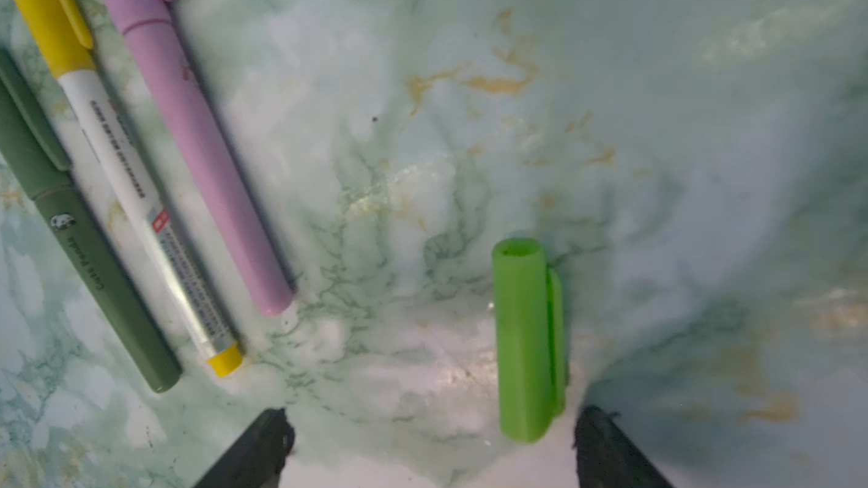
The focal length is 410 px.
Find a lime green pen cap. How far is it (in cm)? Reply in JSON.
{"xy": [525, 342], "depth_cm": 8.5}
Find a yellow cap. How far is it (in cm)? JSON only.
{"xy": [44, 5], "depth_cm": 11.9}
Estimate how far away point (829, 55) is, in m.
0.062
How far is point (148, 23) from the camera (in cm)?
10.3
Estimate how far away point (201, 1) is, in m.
0.106
